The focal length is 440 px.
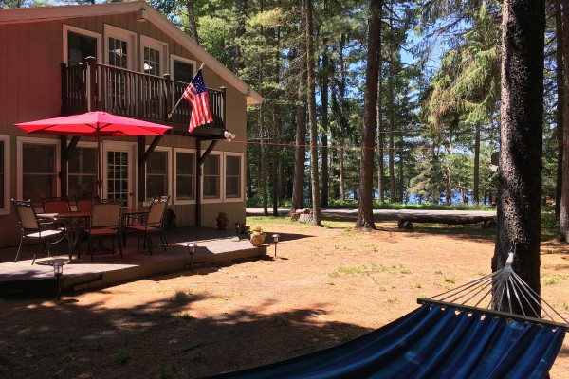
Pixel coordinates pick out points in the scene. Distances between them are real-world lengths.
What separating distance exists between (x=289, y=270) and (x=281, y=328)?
3171 millimetres

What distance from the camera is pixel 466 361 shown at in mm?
2602

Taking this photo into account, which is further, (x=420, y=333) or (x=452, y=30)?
(x=452, y=30)

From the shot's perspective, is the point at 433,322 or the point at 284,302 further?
the point at 284,302

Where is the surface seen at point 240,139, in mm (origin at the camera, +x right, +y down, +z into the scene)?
(-1343, -1516, 13500)

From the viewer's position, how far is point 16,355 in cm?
369

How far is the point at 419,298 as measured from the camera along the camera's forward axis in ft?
10.5

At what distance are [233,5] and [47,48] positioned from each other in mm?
18216

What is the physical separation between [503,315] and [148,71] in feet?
33.9

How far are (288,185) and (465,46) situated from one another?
83.6 feet

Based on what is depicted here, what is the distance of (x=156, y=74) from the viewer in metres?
11.4

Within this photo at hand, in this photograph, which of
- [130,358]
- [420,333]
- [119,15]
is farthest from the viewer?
[119,15]

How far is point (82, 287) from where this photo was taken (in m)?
5.85

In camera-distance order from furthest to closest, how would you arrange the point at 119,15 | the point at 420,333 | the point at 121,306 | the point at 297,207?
the point at 297,207 > the point at 119,15 > the point at 121,306 > the point at 420,333

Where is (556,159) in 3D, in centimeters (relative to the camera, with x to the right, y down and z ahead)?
(1431, -157, 2336)

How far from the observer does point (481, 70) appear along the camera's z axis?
11977 mm

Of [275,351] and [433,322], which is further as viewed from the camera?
[275,351]

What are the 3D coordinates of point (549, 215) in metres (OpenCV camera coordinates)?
(10.96, 1.08, 18.33)

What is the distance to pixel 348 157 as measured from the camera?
41594mm

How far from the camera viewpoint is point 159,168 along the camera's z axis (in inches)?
443

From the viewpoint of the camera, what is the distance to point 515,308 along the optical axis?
11.4ft

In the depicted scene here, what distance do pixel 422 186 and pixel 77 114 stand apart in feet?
124

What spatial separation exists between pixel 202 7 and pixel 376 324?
25.3 m
